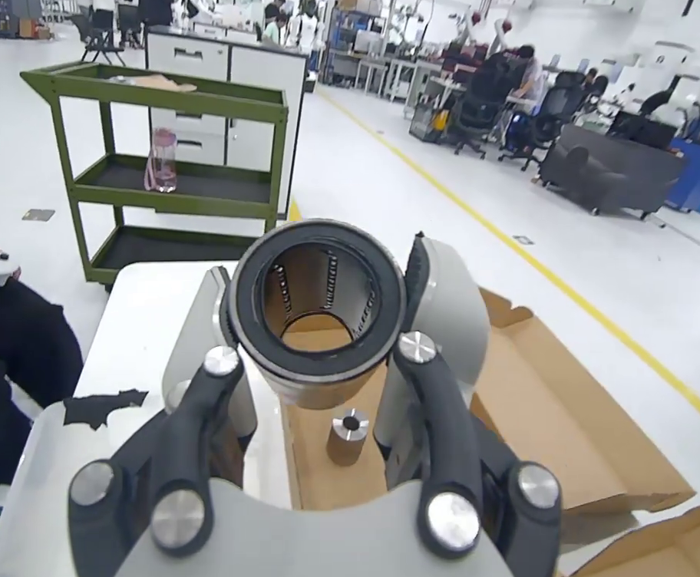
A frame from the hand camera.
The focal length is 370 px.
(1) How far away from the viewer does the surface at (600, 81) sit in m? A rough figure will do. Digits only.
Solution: 3.3
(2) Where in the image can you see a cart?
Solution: (176, 100)
